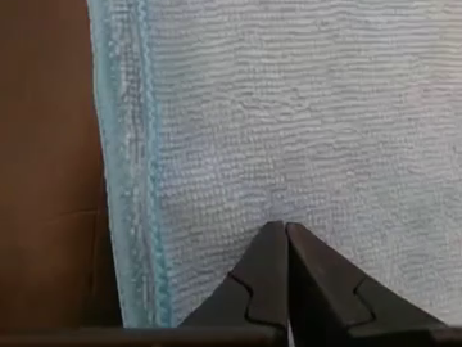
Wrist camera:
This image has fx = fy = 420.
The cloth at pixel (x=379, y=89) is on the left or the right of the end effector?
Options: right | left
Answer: right
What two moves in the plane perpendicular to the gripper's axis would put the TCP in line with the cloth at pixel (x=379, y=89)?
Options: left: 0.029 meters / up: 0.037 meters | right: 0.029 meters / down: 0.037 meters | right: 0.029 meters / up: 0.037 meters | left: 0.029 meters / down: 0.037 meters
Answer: right: 0.029 meters / up: 0.037 meters
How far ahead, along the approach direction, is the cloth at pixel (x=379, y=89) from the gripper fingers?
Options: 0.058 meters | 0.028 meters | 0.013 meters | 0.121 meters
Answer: 0.028 meters
